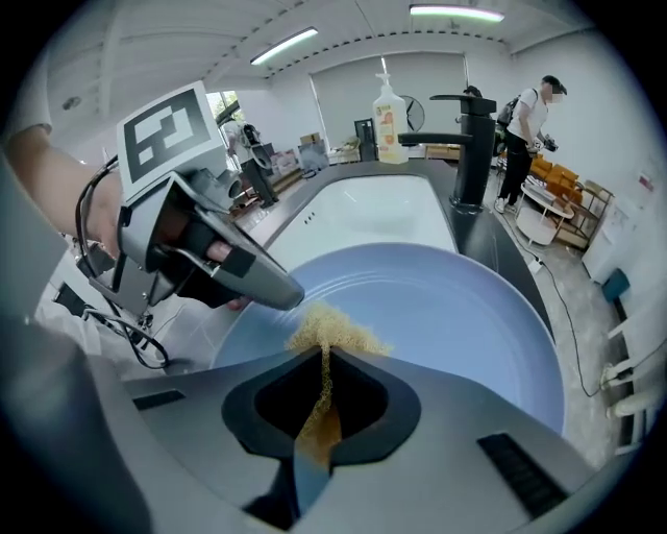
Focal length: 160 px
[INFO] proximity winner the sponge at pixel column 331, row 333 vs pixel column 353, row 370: pixel column 353, row 370
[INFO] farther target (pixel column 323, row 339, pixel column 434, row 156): pixel column 434, row 156
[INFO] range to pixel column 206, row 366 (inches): 5.0
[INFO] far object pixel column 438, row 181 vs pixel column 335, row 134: pixel column 335, row 134
